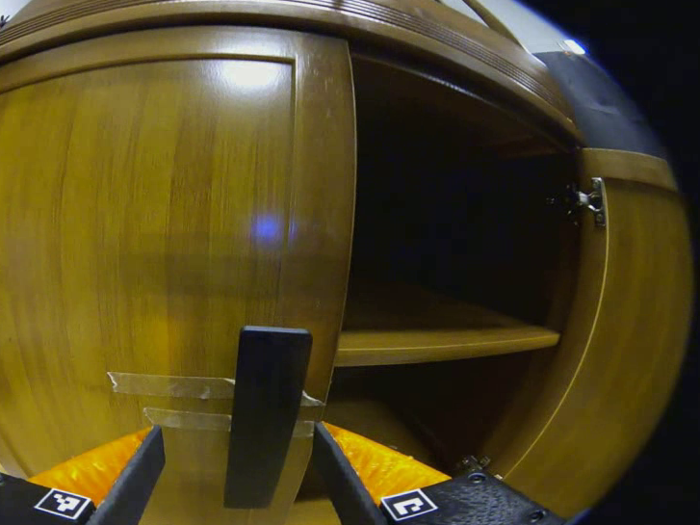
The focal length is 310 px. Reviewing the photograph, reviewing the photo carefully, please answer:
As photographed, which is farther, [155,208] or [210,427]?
[210,427]

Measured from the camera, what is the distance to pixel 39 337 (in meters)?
0.094

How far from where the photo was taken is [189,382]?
133 millimetres

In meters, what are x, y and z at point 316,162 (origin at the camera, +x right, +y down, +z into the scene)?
(-0.013, -0.055, 0.142)

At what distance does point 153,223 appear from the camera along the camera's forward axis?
115mm

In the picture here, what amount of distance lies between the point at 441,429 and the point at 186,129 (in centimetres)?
50.7

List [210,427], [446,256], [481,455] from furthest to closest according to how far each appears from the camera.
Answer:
[446,256] > [481,455] > [210,427]

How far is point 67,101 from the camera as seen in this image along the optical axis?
8.3cm

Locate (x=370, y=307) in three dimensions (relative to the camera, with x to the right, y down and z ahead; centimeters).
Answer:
(1.8, 4.2, 25.8)

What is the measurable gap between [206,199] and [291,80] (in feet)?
0.273

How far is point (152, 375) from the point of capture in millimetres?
125

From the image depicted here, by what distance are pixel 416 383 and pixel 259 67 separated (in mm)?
533

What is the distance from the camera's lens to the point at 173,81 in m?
0.106

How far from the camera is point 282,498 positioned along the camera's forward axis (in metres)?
0.169

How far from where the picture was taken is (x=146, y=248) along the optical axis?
11.6 cm

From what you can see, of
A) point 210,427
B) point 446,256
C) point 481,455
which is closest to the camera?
point 210,427

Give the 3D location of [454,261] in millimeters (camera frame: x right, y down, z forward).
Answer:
(160, -5, 450)

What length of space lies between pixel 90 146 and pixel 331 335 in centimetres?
16.3

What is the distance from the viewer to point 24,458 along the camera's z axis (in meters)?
0.084

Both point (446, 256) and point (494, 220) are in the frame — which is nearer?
point (494, 220)

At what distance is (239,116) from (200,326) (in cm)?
11.7

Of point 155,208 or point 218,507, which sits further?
point 218,507

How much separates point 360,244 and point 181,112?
1.193 feet
